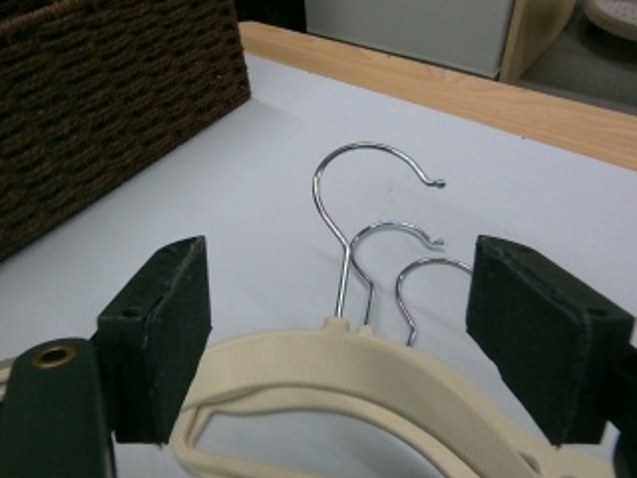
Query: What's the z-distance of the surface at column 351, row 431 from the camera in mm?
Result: 189
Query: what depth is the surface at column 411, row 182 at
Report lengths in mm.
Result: 292
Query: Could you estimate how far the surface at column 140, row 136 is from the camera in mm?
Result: 311
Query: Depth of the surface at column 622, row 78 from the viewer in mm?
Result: 1393
